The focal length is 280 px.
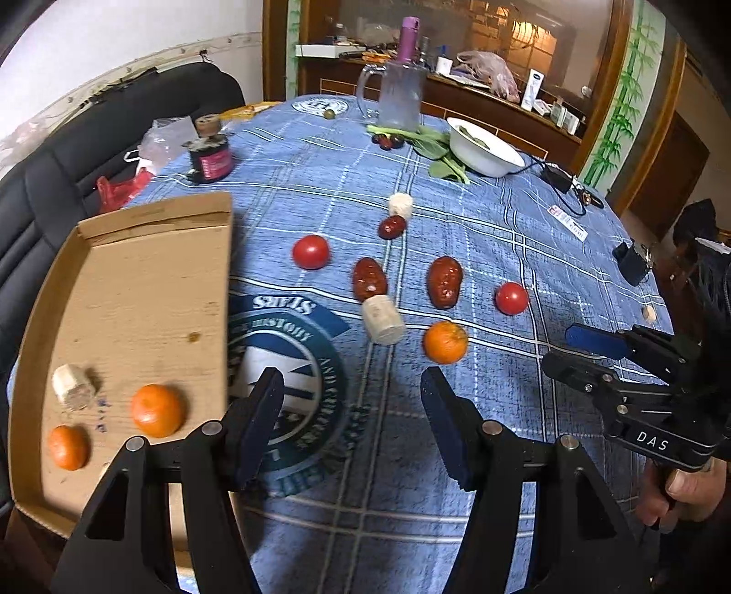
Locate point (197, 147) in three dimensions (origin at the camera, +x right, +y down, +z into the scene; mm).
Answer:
(-201, -198, 288)

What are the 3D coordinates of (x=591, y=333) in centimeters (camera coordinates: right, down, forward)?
(17.7, 2.5, 15.1)

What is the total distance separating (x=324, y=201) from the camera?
0.31m

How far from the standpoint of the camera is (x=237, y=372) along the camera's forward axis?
18.2 centimetres

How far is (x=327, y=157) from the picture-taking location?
1.235 ft

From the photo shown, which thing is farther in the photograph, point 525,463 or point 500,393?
point 500,393

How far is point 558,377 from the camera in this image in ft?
0.44

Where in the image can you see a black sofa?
(55, 182)

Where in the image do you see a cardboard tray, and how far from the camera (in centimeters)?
(137, 283), 20.7 centimeters

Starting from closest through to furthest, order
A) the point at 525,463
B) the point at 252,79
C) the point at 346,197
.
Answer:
the point at 525,463
the point at 346,197
the point at 252,79

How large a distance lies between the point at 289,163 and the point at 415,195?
7.07 inches

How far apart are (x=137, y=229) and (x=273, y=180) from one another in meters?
0.18

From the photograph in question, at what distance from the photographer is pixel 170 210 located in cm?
23.6

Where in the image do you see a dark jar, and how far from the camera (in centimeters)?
(210, 157), 29.7 centimeters

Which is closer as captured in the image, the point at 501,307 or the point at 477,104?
the point at 501,307

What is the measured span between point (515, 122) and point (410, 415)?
100.6cm

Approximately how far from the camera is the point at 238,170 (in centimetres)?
34.5

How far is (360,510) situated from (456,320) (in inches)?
6.54

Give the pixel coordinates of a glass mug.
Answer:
(400,98)

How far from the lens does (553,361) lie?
0.14 meters

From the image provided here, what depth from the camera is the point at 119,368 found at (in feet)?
0.51

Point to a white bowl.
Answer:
(484, 148)
